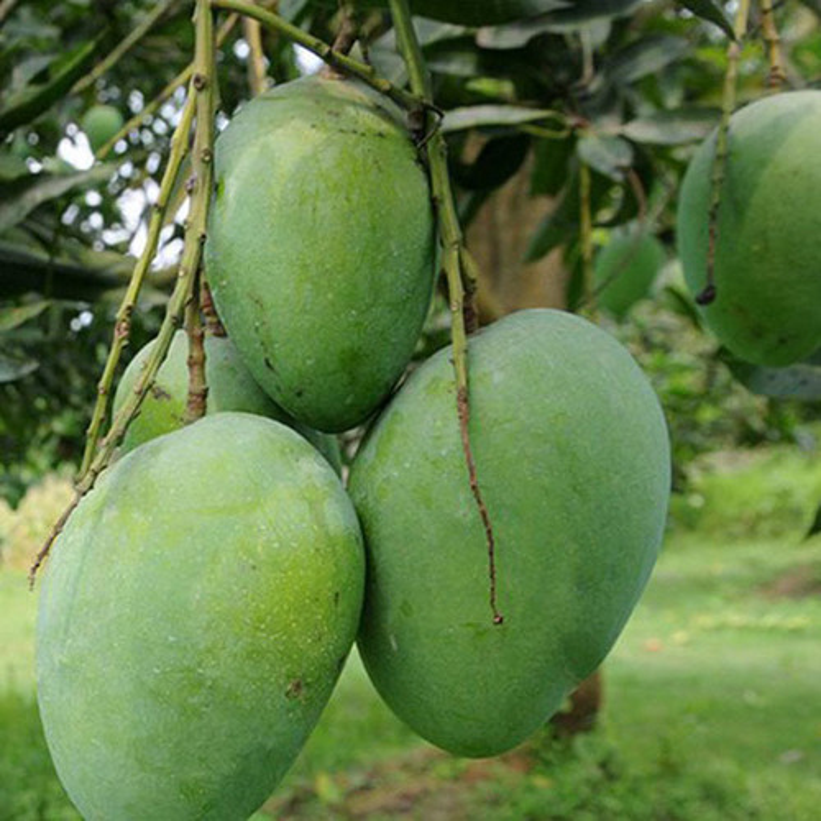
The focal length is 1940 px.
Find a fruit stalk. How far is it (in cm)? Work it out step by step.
Position in the image: (138, 283)
Edge pixels: (79, 477), (191, 96)
Size in the image = √((191 - 79)² + (477 - 96)²) = 397 px
True size ≈ 11.4 cm
Distance = focal length × true size / size in the image = 1940 × 11.4 / 397 = 55.7 cm
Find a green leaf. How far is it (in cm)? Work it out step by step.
Position in the image: (495, 117)
Edge pixels: (442, 122), (559, 114)
Size in the image = √((559 - 442)² + (122 - 114)²) = 117 px
True size ≈ 5.2 cm
Distance = focal length × true size / size in the image = 1940 × 5.2 / 117 = 86.2 cm
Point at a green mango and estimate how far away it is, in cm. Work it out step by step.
Position in the image: (539, 518)
Edge pixels: (440, 744), (575, 317)
Size in the image = √((575 - 440)² + (744 - 317)²) = 448 px
True size ≈ 13.2 cm
Distance = focal length × true size / size in the image = 1940 × 13.2 / 448 = 57.2 cm
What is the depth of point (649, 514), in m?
0.588
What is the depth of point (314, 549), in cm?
54.7
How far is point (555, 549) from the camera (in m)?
0.566
